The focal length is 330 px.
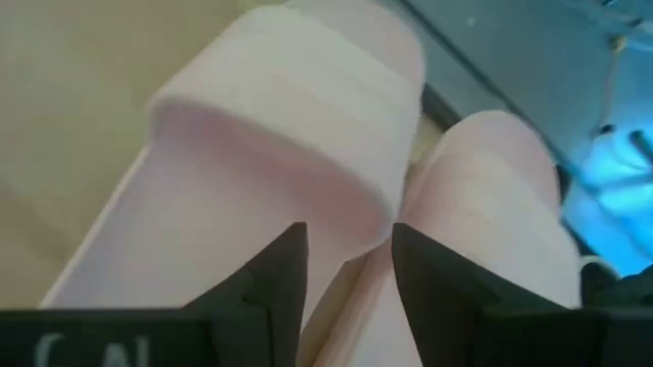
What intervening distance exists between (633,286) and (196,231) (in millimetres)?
400

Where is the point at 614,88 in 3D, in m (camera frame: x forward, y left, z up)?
(2.137, -1.879, 0.621)

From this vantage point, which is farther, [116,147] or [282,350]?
[116,147]

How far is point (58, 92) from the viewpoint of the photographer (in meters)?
0.147

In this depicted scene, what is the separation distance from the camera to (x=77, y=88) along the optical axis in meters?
0.151

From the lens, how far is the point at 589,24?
221.5cm

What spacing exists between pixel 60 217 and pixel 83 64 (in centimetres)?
7.3

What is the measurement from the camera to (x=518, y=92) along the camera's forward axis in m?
1.813

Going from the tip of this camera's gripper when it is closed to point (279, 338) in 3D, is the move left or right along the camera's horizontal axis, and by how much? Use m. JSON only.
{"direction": "left", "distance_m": 0.019}

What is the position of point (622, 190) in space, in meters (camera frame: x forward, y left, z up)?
(1.923, -1.738, -0.038)

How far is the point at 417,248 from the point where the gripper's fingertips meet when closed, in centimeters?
2.7

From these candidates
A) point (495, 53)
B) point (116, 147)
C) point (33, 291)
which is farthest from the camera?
point (495, 53)

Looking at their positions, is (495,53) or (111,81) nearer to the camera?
(111,81)

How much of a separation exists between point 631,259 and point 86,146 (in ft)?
8.001

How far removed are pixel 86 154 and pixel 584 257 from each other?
44.2cm

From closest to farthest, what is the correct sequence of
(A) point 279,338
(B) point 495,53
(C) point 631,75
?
(A) point 279,338
(B) point 495,53
(C) point 631,75

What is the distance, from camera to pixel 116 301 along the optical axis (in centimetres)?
14.3

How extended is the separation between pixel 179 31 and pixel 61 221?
0.113 metres

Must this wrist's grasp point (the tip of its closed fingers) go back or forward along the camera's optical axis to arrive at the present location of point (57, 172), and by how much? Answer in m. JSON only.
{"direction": "forward", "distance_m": 0.029}

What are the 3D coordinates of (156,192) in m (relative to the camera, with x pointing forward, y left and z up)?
(0.159, 0.081, -0.004)

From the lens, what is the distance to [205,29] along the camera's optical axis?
188 mm

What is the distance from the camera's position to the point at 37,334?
0.034m

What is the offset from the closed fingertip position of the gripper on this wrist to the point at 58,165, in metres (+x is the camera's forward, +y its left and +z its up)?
(0.029, 0.123, 0.026)

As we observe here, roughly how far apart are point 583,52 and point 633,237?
117.9cm

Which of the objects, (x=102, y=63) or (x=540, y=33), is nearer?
(x=102, y=63)

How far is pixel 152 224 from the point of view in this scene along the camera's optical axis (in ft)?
0.510

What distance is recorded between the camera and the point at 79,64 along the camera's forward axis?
0.154 m
